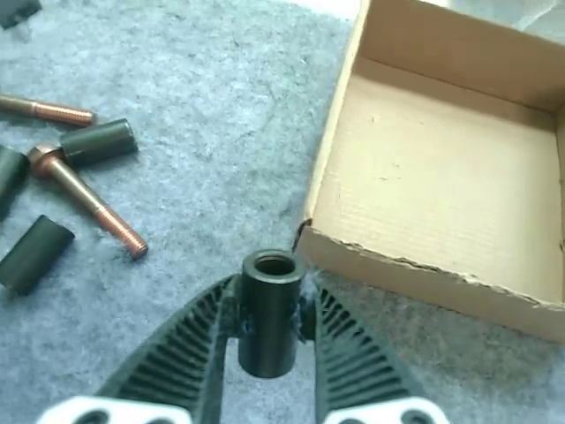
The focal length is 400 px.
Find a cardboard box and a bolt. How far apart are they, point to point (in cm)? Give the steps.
Cardboard box: pixel (434, 207), depth ~ 22.6 cm
Bolt: pixel (46, 158), depth ~ 19.6 cm
Difference in the image plane ~ 20.2 cm
Depth difference = 22.6 - 19.6 = 3.0 cm
Distance = sqrt(difference in the image plane**2 + depth difference**2) = sqrt(20.2**2 + 3.0**2) = 20.4 cm
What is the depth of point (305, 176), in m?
0.226
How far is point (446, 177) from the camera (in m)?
0.236
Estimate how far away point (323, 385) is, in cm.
8.5
